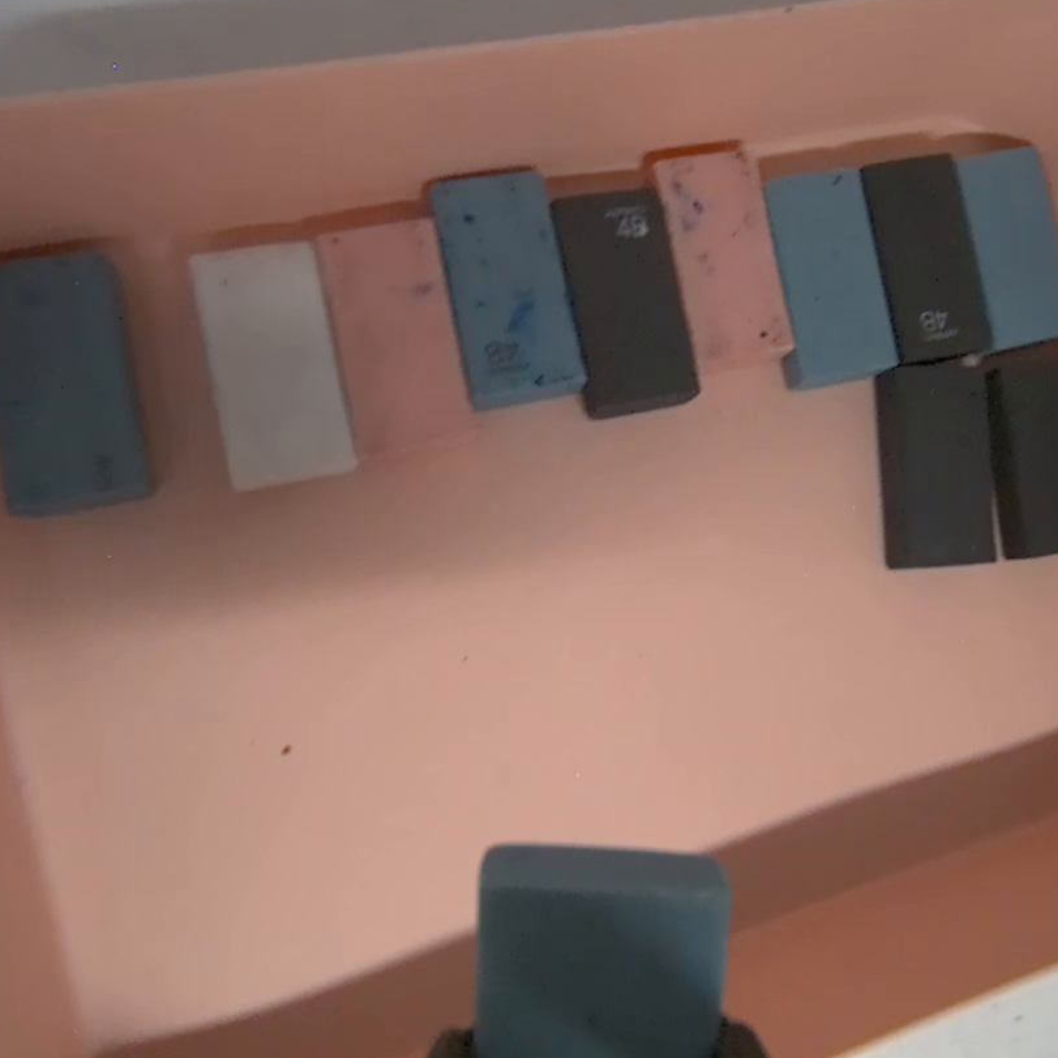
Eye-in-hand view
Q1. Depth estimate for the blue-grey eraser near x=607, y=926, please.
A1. 87 millimeters

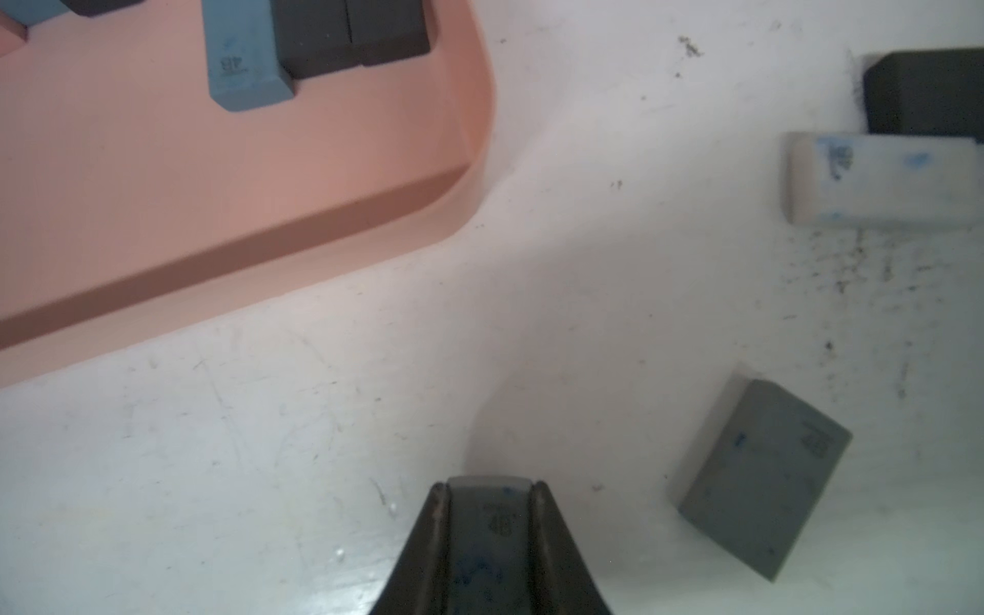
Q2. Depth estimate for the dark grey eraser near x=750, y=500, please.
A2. 95 millimeters

